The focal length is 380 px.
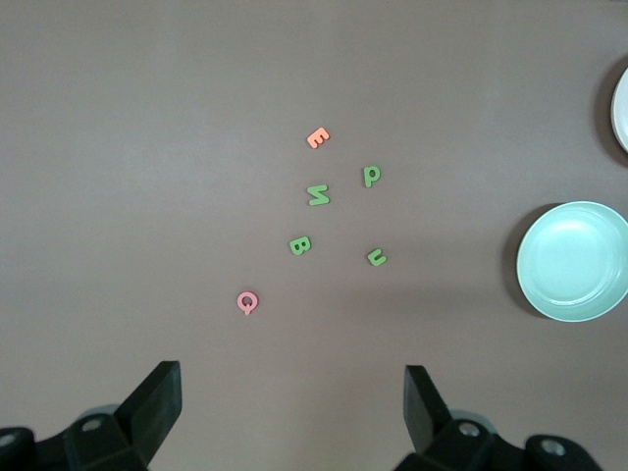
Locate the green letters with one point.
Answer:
(319, 195)

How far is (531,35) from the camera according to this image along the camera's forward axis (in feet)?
1.97

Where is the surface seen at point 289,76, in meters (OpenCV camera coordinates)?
(-0.043, -0.261, 0.603)

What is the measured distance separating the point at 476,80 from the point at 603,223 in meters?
0.31

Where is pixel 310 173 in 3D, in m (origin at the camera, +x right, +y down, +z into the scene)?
(-0.011, -0.108, 0.620)

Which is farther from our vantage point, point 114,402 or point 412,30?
point 114,402

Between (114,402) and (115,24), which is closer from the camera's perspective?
(115,24)

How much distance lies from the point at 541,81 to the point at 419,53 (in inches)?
7.99

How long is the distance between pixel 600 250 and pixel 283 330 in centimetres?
54.8

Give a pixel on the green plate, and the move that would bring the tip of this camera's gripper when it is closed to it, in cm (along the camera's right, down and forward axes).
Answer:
(575,261), offset (44.3, -2.6, 46.7)

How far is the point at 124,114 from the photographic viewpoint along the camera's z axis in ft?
1.99

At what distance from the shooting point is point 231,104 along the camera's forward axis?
607 millimetres

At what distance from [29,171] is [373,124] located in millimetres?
565

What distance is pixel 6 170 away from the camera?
2.017 feet

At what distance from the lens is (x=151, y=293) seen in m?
0.64

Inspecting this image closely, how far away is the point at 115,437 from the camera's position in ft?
0.34

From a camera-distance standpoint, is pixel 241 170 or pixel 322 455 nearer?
pixel 241 170

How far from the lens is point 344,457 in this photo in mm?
673

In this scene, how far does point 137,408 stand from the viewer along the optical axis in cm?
11.6
